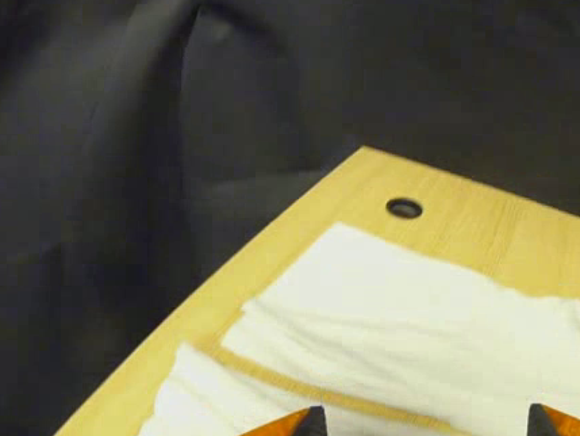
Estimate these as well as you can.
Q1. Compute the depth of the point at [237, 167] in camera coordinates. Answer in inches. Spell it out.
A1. Thirty inches

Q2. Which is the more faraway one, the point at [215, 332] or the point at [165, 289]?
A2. The point at [165, 289]

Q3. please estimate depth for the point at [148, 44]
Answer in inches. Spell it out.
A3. Twenty-two inches

